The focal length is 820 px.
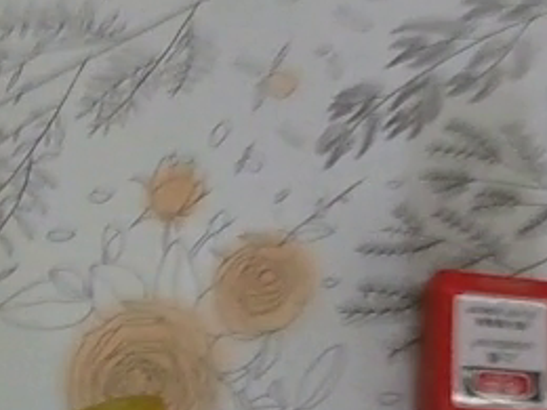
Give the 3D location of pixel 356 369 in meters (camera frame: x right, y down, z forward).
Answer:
(0.024, 0.047, 0.238)

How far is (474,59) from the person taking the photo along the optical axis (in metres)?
0.27

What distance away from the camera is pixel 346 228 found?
9.83 inches

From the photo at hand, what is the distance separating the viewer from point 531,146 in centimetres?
26.2

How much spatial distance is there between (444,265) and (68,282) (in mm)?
110

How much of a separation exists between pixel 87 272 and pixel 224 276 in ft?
0.13

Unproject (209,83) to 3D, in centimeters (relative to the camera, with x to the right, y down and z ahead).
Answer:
(-2.0, -3.9, 26.0)

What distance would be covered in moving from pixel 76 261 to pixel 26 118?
4.7 cm

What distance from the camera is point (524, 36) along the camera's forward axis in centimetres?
27.4

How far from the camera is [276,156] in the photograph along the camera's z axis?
10.03 inches

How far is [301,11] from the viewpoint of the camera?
27.0 cm

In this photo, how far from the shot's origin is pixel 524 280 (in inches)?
8.99

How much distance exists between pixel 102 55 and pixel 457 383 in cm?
14.6

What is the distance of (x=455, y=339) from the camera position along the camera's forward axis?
22.2 cm

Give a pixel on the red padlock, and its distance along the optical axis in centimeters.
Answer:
(493,358), 22.1 centimeters

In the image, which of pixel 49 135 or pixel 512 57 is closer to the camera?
pixel 49 135
